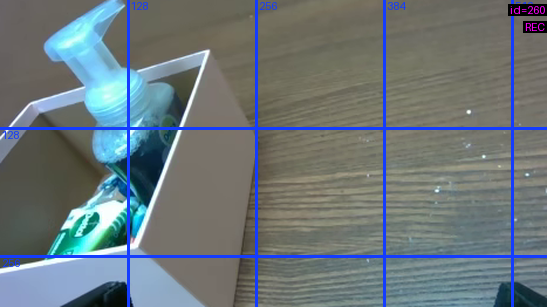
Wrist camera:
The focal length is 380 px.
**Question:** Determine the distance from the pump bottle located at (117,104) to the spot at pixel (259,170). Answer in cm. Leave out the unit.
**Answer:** 13.3

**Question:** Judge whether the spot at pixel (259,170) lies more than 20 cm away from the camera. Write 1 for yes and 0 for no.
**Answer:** 1

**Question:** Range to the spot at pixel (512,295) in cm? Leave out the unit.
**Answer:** 8.0

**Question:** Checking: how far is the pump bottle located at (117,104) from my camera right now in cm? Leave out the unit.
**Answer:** 26.2

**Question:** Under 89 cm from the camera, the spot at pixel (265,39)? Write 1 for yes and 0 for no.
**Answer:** 1

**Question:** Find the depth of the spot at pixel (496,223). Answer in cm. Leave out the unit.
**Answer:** 23.0

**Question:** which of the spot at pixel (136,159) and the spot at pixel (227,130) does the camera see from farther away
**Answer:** spot at pixel (227,130)

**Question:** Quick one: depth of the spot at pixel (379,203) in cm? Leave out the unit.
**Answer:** 27.5

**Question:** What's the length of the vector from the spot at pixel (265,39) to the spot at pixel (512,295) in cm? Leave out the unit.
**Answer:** 50.6

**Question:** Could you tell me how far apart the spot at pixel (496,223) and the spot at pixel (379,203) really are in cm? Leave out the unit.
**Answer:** 7.9

